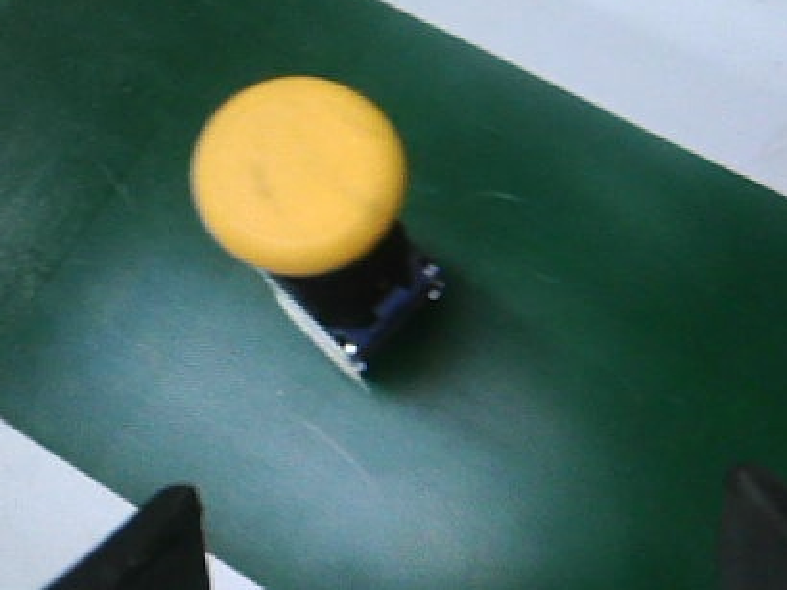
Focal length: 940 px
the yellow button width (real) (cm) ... 3.4
